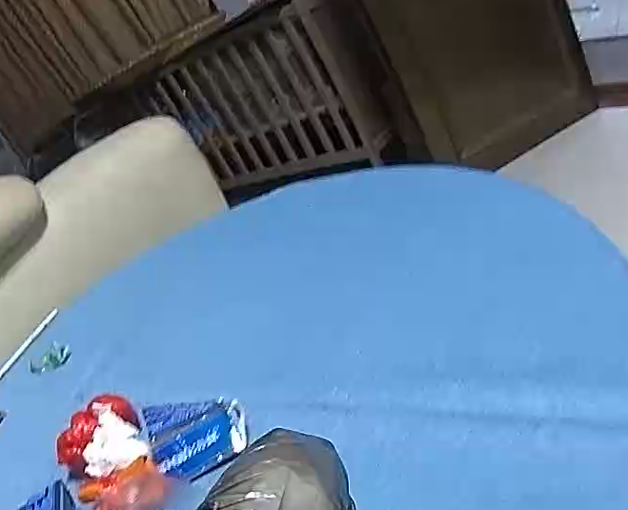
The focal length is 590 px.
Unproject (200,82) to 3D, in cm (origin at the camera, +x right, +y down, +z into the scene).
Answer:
(-46.7, -77.4, 247.6)

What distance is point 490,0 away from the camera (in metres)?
2.028

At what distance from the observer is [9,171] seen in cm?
437.3

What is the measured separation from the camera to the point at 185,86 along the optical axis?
8.289 ft

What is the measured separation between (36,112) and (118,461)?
14.032ft

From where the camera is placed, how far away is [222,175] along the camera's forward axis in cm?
277.3

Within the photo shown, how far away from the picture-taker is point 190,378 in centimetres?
53.0

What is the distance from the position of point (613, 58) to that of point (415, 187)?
2.448 m

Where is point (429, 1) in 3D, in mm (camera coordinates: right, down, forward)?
(419, -911, 1914)

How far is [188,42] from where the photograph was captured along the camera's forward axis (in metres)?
2.380

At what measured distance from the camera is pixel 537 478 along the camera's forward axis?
288mm

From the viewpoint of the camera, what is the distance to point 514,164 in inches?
86.29

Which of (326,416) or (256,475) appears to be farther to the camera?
(326,416)

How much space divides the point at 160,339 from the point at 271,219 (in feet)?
0.830

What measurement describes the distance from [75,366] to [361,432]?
17.53 inches

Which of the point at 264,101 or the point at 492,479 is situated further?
the point at 264,101

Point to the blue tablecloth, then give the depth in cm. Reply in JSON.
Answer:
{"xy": [463, 399], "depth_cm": 36.5}

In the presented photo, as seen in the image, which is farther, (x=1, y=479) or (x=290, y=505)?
(x=1, y=479)
